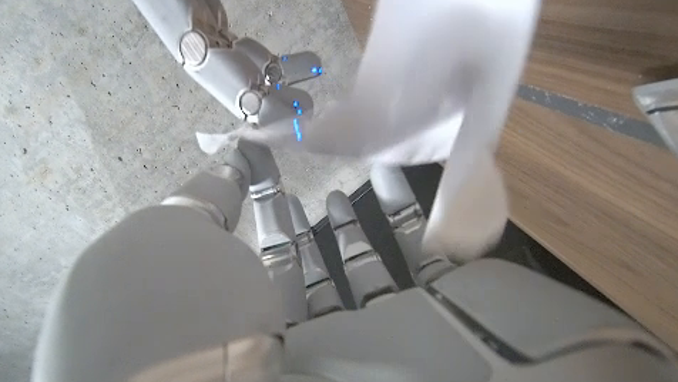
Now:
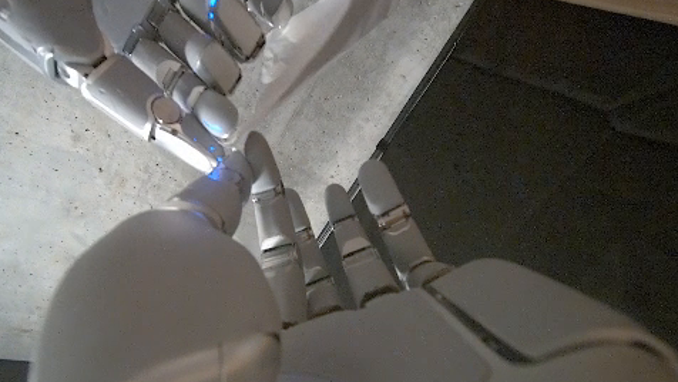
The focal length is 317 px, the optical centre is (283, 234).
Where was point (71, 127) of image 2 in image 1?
[11, 98]
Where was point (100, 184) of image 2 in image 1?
[17, 164]
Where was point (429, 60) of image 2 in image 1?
[363, 180]
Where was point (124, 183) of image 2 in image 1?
[46, 174]
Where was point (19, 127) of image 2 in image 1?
out of view
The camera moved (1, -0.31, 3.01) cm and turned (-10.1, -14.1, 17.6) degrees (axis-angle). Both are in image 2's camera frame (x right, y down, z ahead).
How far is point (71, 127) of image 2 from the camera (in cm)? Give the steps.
Match in image 1: (11, 98)
Lens distortion: small, but non-square pixels can throw off triangulation
Depth ~ 69.1 cm
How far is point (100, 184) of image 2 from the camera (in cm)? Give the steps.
Match in image 1: (17, 164)
Lens distortion: small
Corrected for the turn = (17, 164) rotated by (10.1, 14.1, -17.6) degrees = (108, 183)
Shift in x = 108 - 100 = 8 px, too small to triangulate
Depth ~ 78.4 cm
